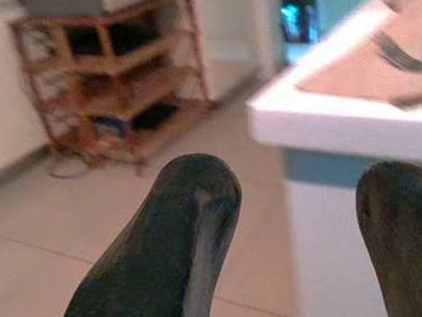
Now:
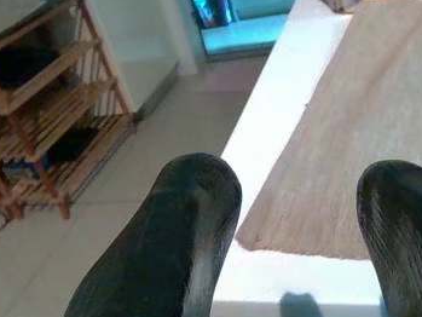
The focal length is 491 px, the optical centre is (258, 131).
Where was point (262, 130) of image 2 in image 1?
[320, 61]
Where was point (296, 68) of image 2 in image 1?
[352, 36]
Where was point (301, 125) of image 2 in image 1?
[344, 59]
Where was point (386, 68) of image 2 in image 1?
[410, 39]
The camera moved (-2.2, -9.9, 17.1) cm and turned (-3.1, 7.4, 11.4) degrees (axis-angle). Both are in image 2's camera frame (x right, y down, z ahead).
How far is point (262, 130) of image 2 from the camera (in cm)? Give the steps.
Match in image 1: (320, 61)
Lens distortion: small
With the camera's turn undone = (320, 61) rotated by (3.1, -7.4, -11.4) degrees = (239, 30)
Disparity in y = 30 − 130 = -100 px
Pixels from centre = 30 − 131 = -101 px
Depth = (focal length × move down − pixels from centre × move ahead) / disparity = (491 × (-9.9) − (-101) × 17.1) / (-100) = (-4860.9 − (-1727.1)) / (-100) = -3133.8 / (-100) = 31.3 cm
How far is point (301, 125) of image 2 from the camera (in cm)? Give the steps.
Match in image 1: (344, 59)
Lens distortion: small
With the camera's turn undone = (344, 59) rotated by (3.1, -7.4, -11.4) degrees = (262, 23)
Disparity in y = 23 − 125 = -102 px
Pixels from centre = 23 − 131 = -108 px
Depth = (focal length × move down − pixels from centre × move ahead) / disparity = (491 × (-9.9) − (-108) × 17.1) / (-102) = (-4860.9 − (-1846.8)) / (-102) = -3014.1 / (-102) = 29.6 cm
